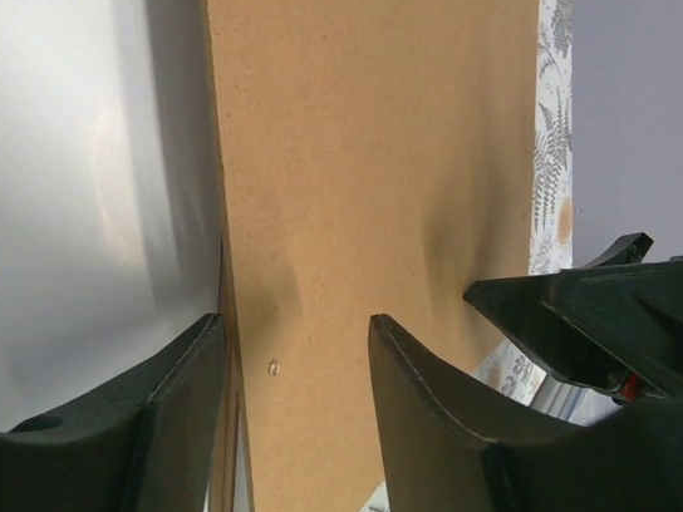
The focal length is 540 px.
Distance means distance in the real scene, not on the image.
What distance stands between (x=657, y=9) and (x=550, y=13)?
13.1 cm

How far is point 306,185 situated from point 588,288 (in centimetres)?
12.5

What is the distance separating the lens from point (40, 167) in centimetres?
12.3

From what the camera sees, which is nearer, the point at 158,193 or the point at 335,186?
the point at 158,193

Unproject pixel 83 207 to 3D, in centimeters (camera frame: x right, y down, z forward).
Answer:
(-6.6, -1.2, 13.2)

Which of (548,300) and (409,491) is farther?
(548,300)

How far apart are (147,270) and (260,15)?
8.0 centimetres

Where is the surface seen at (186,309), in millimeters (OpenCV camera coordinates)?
(-48, 16, 163)

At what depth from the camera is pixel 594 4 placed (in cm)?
47.5

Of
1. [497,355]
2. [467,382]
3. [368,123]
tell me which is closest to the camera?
[467,382]

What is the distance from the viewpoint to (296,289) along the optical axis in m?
0.182

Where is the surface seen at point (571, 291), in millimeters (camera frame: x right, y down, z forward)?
(92, 14, 224)

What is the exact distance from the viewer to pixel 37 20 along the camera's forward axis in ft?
0.386

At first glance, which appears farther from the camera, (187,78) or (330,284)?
(330,284)

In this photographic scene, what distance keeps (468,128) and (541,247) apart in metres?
0.180

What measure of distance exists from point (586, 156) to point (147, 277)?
498 millimetres

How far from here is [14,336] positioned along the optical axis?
0.402ft

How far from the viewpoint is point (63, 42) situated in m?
0.123

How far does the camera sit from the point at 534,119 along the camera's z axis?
386 millimetres

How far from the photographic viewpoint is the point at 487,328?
36.0 cm

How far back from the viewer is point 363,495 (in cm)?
23.8

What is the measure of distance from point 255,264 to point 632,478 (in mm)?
133

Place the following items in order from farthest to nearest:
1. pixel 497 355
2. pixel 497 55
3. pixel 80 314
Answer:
pixel 497 355
pixel 497 55
pixel 80 314
